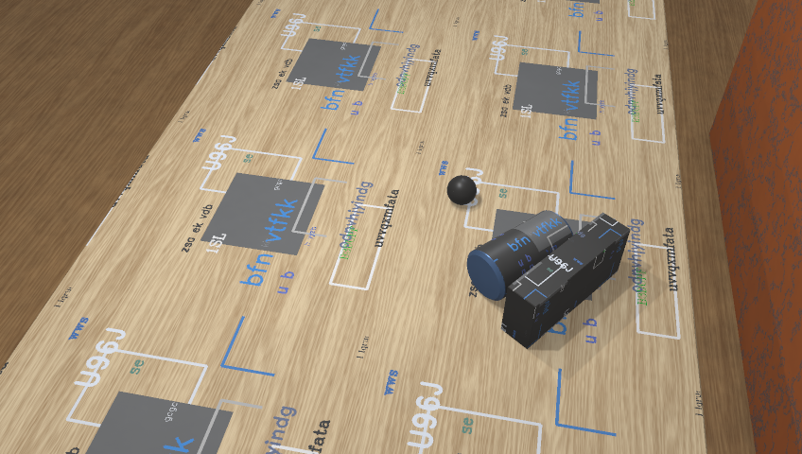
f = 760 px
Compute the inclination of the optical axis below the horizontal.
45°
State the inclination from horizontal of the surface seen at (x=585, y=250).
0°
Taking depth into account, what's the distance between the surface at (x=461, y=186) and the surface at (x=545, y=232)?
15 centimeters
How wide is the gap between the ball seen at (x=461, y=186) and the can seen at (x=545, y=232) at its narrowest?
9 centimeters
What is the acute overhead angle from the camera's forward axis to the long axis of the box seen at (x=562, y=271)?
46°
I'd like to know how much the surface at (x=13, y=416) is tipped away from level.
0°
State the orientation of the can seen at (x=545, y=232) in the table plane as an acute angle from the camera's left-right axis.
37°
